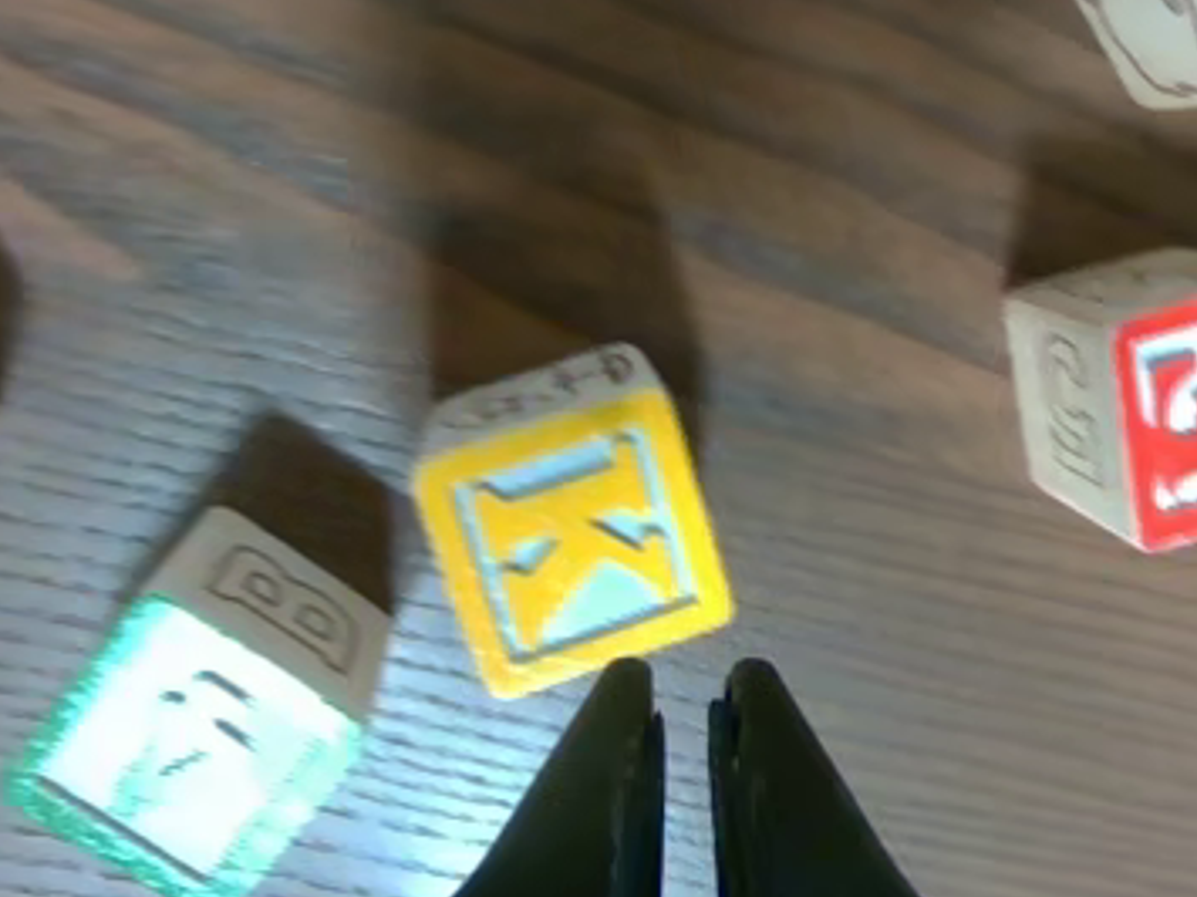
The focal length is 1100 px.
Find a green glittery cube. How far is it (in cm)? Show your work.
Position in the image: (187, 757)
Edges: (75, 688), (294, 834)
Size in the image = √((294 - 75)² + (834 - 688)²) = 263 px
True size ≈ 2.9 cm
Depth = focal length × true size / size in the image = 1100 × 2.9 / 263 = 12.1 cm
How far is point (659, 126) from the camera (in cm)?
14.8
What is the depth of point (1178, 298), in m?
0.132
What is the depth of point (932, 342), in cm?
15.9
